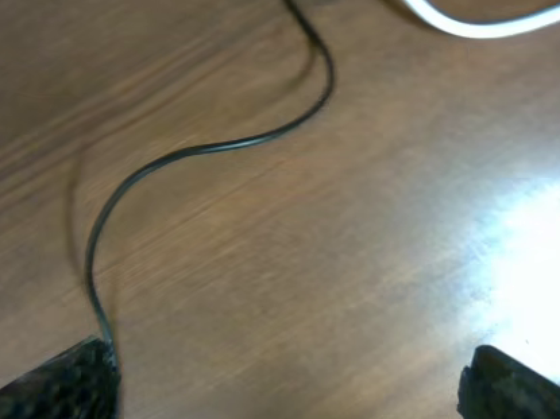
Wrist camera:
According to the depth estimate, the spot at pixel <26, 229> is 29.9cm from the camera.
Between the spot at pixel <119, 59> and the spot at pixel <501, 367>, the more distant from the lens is the spot at pixel <119, 59>.
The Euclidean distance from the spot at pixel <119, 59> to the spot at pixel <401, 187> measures 20.5cm.
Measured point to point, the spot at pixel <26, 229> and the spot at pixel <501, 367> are 30.5cm apart.
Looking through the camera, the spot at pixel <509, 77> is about 28.4cm away.
